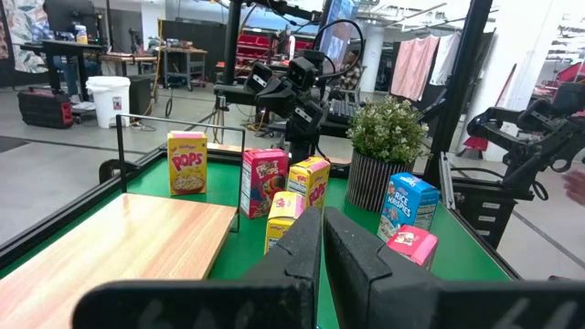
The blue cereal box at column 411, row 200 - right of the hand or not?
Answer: yes
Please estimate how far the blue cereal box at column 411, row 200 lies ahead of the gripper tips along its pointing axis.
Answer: 0.319 m forward.
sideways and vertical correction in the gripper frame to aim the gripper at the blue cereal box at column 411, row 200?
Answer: 0.170 m right, then 0.150 m down.
